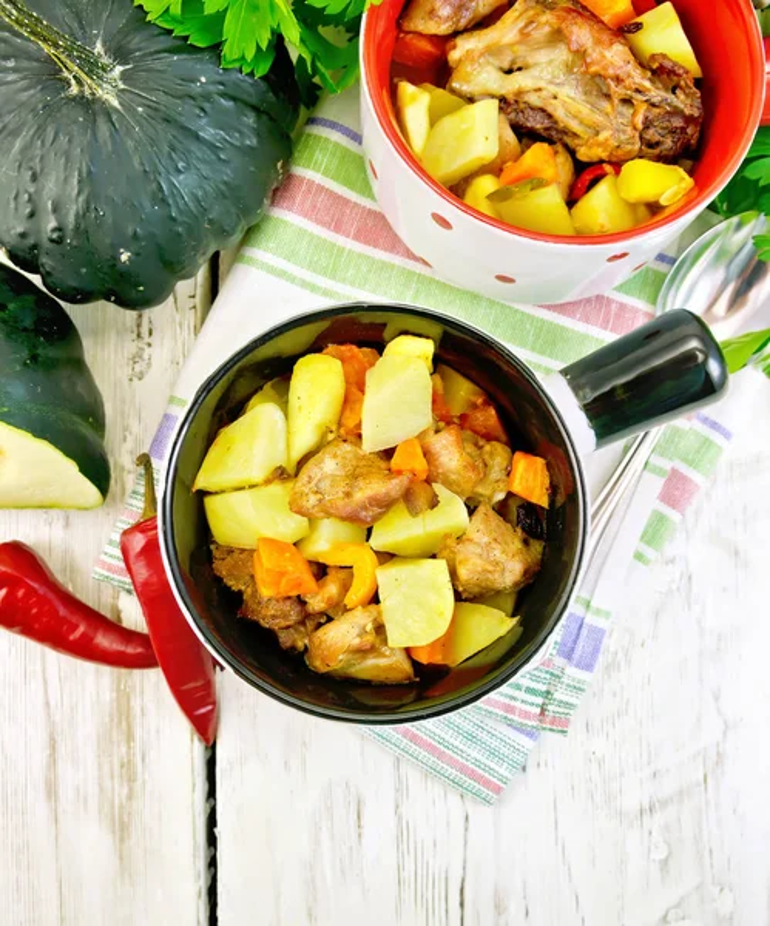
Prompt: How long is the red chili pepper at pixel (170, 618) please?
A) 280 millimeters
B) 107 millimeters
C) 174 millimeters
Response: B)

Prompt: Would the black pot go between two walls 50 millimeters apart?
A) No
B) Yes
Response: A)

Prompt: Check the length of the cooked vegetable at pixel (314, 403).
A) 40 millimeters
B) 19 millimeters
Response: A)

